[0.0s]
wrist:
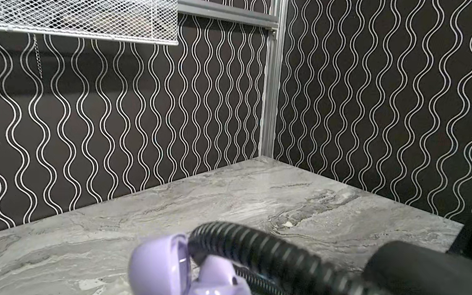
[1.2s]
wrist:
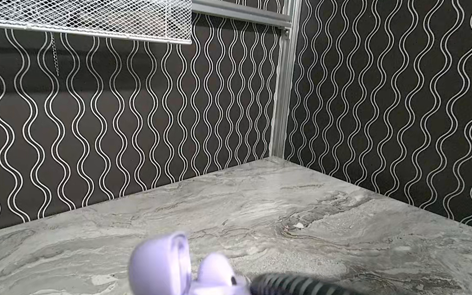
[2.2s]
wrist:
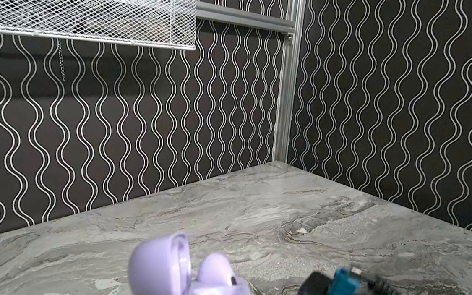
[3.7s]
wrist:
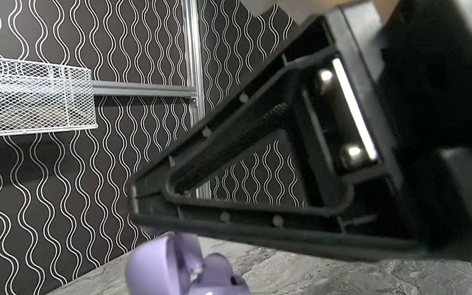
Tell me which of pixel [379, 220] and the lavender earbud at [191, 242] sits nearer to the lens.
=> pixel [379, 220]
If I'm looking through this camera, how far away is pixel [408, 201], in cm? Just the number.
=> 6.5
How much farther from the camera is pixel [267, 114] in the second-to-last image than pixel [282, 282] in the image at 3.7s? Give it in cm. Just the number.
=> 39.6
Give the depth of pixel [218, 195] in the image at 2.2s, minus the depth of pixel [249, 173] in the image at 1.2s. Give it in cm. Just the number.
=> -12.2
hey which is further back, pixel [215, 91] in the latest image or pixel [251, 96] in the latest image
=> pixel [215, 91] in the latest image
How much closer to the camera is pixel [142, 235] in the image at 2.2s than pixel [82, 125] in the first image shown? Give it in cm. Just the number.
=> 8.5
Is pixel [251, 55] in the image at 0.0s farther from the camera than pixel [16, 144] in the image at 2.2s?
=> yes
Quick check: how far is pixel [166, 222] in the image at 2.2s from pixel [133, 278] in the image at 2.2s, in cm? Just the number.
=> 47.8
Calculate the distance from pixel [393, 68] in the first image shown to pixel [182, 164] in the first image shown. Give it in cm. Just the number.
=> 57.3
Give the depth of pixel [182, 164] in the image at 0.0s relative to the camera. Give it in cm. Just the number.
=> 77.3
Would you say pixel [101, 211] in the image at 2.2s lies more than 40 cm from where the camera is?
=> yes
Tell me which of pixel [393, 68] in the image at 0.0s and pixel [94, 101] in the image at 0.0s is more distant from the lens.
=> pixel [393, 68] in the image at 0.0s
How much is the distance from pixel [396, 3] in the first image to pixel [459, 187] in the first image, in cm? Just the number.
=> 41.2
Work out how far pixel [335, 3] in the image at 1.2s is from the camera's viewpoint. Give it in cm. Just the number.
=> 81.1
